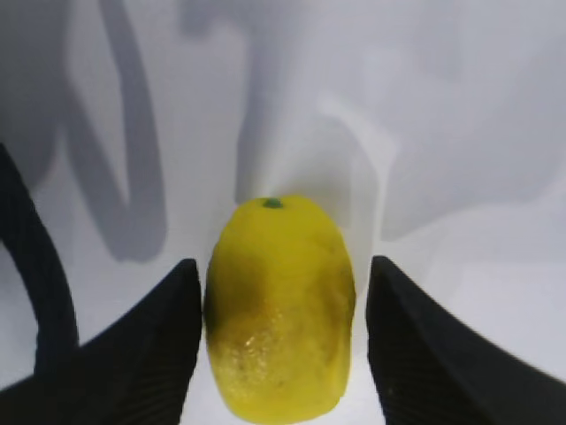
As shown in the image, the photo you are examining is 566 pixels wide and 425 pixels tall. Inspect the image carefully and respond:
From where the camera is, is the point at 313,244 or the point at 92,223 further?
the point at 92,223

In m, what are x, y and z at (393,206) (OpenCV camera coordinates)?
(0.034, 0.003, 0.134)

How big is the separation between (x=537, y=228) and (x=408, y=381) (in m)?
0.067

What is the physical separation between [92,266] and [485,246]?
0.140 metres

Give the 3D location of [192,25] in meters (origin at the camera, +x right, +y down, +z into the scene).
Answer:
(-0.029, -0.054, 0.138)

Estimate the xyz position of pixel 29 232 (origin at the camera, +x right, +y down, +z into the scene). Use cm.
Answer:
(-6.9, 1.0, 11.8)

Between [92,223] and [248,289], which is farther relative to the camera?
[92,223]

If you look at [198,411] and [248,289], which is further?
[198,411]

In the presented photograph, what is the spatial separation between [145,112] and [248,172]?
0.041 m

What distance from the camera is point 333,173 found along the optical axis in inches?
5.37

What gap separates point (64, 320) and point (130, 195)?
0.050 metres

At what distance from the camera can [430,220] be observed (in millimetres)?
132

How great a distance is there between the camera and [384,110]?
12.8 cm

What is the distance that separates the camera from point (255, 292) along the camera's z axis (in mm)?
111

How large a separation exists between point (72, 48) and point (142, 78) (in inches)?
1.11

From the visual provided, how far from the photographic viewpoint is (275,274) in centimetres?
11.1

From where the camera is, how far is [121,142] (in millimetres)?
153

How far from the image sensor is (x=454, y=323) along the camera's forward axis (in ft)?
0.281

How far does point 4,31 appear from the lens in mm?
155

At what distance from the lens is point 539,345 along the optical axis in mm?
133

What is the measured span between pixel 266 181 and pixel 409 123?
0.048m
